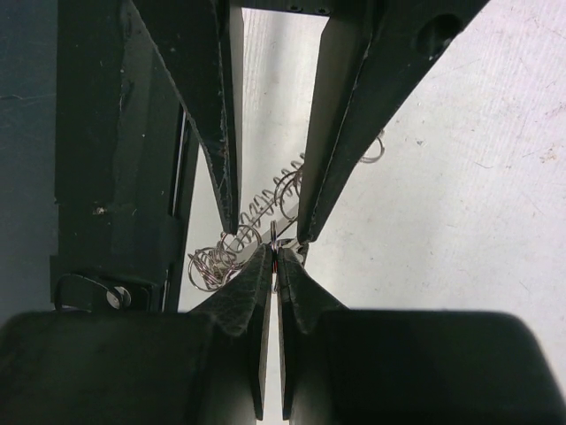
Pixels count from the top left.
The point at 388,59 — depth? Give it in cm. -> I'd say 7.4 centimeters.
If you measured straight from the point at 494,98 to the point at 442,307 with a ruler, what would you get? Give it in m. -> ~0.228 meters
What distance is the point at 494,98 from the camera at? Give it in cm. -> About 33.4 centimeters.
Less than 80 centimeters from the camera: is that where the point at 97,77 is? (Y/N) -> Y
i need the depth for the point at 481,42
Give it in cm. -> Roughly 32.3 centimeters from the viewpoint.
